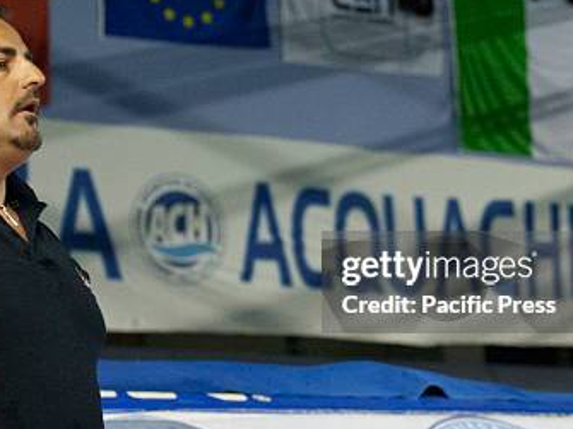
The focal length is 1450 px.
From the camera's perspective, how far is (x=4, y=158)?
2.25 meters

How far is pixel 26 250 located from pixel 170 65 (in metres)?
6.37

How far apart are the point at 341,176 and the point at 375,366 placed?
13.5 ft

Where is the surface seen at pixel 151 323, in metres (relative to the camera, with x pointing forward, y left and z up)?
(8.20, 0.76, -0.62)

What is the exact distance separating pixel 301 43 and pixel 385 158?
0.93 m

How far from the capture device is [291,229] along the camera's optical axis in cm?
888

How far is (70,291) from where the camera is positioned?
2246 millimetres

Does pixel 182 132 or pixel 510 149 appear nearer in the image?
pixel 182 132

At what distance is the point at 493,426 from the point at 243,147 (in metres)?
4.54

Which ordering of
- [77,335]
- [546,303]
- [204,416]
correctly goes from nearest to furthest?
[77,335] < [204,416] < [546,303]

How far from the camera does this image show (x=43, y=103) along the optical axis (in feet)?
25.9

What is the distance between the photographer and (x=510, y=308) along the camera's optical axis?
32.7ft

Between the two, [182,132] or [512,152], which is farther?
[512,152]

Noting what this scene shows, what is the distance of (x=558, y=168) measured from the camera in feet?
33.8

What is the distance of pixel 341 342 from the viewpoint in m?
9.40

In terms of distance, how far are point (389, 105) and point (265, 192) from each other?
119cm

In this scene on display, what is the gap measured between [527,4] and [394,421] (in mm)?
6570

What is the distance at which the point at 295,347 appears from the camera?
935 centimetres

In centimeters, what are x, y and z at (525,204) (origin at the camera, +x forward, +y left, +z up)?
(1007, -165, 7)

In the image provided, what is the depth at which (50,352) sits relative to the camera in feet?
6.98

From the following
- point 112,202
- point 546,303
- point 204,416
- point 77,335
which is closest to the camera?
point 77,335

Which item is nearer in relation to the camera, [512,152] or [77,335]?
[77,335]

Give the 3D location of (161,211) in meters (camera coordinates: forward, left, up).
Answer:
(8.34, 0.72, 0.02)
